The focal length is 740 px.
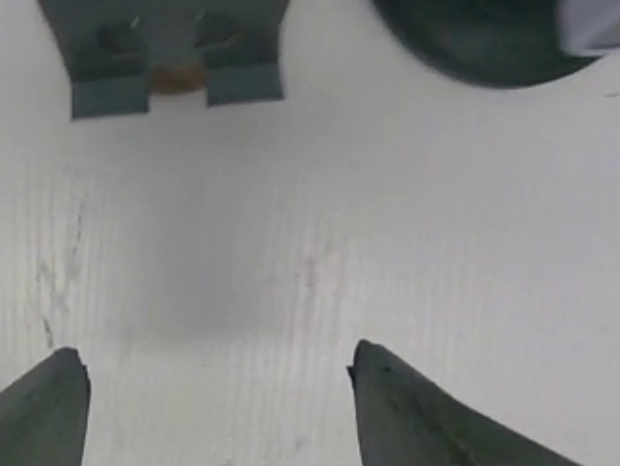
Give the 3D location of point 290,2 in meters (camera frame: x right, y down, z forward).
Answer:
(-0.008, -0.082, 0.272)

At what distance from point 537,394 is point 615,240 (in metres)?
0.066

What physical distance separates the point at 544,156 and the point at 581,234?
0.109 feet

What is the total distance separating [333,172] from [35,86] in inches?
4.45

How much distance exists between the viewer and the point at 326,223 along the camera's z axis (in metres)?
0.281

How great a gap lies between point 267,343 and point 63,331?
0.077m

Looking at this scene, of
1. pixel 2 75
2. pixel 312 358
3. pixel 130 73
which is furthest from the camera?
pixel 312 358

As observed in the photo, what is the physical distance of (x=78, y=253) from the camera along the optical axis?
267mm

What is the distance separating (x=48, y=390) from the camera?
116 millimetres

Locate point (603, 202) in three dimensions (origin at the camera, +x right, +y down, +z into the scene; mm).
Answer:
(111, -11, 297)

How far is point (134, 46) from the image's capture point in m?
0.225

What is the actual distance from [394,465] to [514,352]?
0.617 feet

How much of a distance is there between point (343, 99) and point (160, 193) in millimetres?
75

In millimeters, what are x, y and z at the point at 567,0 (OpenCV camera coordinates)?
(55, -50, 168)

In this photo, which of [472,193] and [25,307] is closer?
[25,307]

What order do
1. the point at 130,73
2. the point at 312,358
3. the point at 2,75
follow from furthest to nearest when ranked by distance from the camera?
1. the point at 312,358
2. the point at 2,75
3. the point at 130,73

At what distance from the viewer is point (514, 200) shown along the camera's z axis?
0.291 meters

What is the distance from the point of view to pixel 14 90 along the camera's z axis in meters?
0.260

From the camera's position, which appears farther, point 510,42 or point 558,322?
point 558,322

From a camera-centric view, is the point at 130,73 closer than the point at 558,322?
Yes

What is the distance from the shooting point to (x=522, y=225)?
29.2cm

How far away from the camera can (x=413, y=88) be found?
28.2 cm

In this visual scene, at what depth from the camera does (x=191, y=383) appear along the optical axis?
0.910 feet
